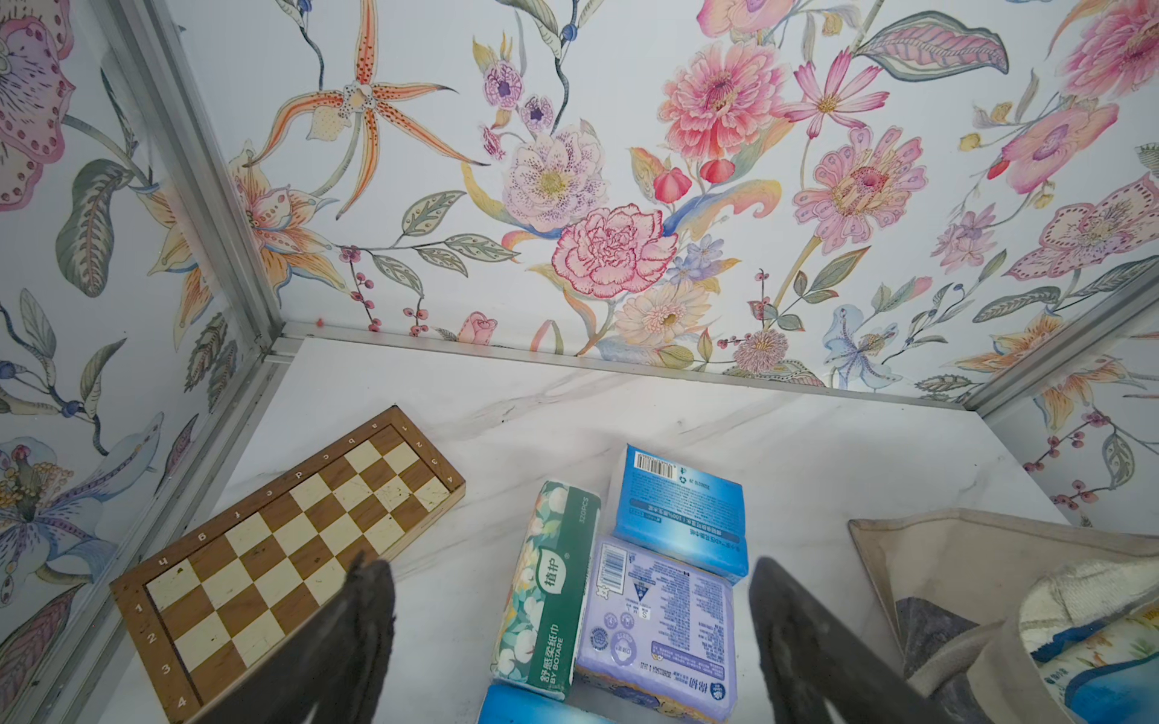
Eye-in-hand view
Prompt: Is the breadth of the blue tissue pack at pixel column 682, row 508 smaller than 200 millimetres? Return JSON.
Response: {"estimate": true}

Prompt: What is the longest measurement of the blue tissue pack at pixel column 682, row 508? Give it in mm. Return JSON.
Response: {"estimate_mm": 128}

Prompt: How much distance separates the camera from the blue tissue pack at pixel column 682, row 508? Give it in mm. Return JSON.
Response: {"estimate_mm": 400}

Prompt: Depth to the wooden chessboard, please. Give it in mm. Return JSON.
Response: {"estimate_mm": 311}

